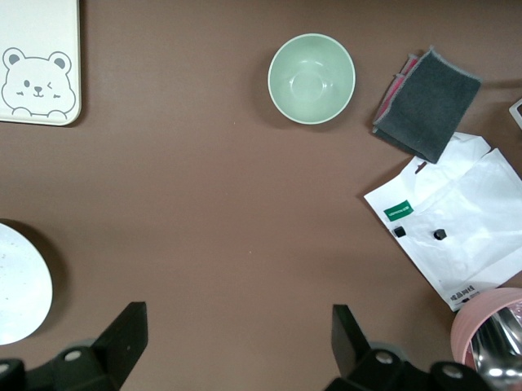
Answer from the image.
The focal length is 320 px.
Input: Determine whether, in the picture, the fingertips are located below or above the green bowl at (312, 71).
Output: below
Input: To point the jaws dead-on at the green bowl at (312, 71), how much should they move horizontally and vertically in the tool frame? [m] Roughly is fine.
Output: 0.09 to the right, then 0.21 up
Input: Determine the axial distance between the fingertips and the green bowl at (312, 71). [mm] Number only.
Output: 336
